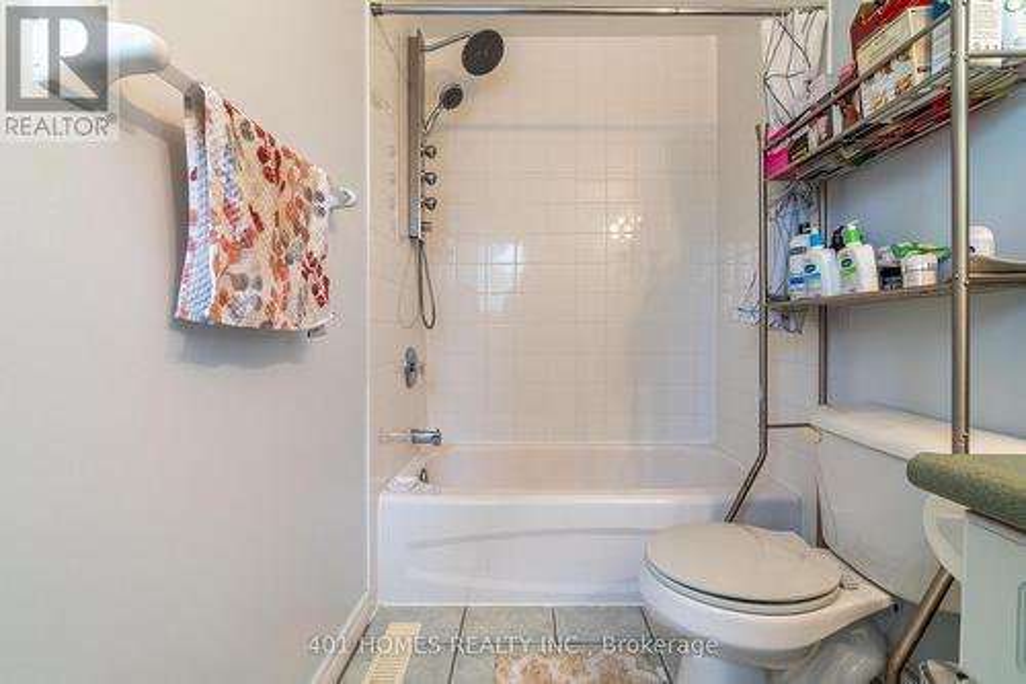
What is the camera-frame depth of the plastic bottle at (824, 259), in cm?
125.8
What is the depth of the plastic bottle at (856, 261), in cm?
113.0
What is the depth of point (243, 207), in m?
0.760
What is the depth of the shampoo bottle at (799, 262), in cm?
136.3
